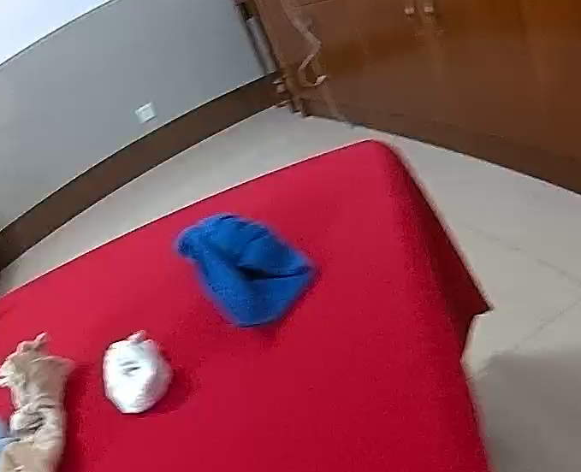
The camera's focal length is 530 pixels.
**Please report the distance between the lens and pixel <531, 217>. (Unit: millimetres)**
About 1160 mm from the camera.

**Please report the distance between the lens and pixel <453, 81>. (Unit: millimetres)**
About 1414 mm from the camera.

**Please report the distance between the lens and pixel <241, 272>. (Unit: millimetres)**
About 370 mm from the camera.

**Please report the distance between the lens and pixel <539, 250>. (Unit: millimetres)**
About 1041 mm from the camera.

